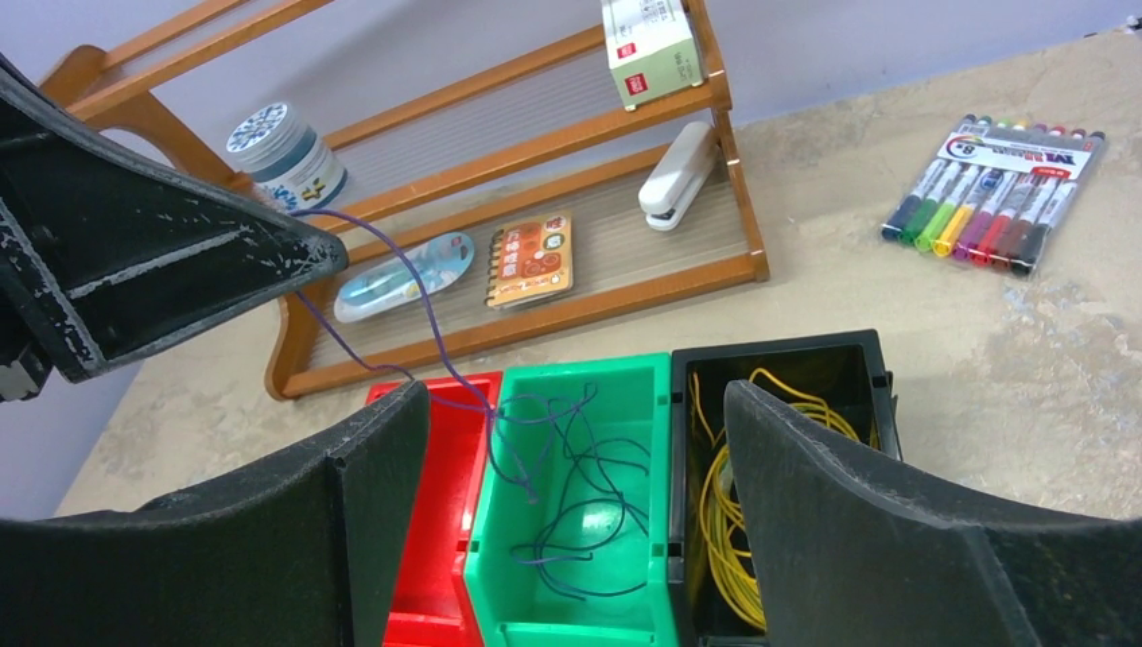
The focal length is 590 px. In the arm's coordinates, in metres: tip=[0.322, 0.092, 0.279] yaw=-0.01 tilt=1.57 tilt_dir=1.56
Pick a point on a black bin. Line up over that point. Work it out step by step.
Black bin: at (830, 364)
Spot straight below the gripper: (753, 621)
Offset right in the image ≈ 0.078 m
Offset up in the image ≈ 0.121 m
Image right, in the arm's axes = (cos(yaw), sin(yaw)) = (cos(-0.01), sin(-0.01)) = (1.000, -0.010)
Image up, in the arm's axes = (-sin(yaw), cos(yaw)) = (0.010, 1.000)
Move = offset right × image right + offset up × image up = 0.078 × (1.000, -0.010) + 0.121 × (0.010, 1.000) = (0.079, 0.120) m
Target = tip + move = (0.322, 0.092) + (0.079, 0.120) = (0.401, 0.212) m
Length of the move = √(0.079² + 0.120²) = 0.144 m
Lined up before moving (within 0.02 m)? 0.144 ≥ 0.02, so no
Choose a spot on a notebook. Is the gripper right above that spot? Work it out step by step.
Notebook: at (529, 266)
Spot straight below the gripper: (753, 621)
Offset right in the image ≈ -0.142 m
Offset up in the image ≈ 0.306 m
Image right, in the arm's axes = (cos(yaw), sin(yaw)) = (cos(-0.01), sin(-0.01)) = (1.000, -0.010)
Image up, in the arm's axes = (-sin(yaw), cos(yaw)) = (0.010, 1.000)
Move = offset right × image right + offset up × image up = -0.142 × (1.000, -0.010) + 0.306 × (0.010, 1.000) = (-0.139, 0.307) m
Target = tip + move = (0.322, 0.092) + (-0.139, 0.307) = (0.183, 0.399) m
Length of the move = √((-0.139)² + 0.307²) = 0.337 m
Lined up (within 0.02 m)? 0.337 ≥ 0.02, so no
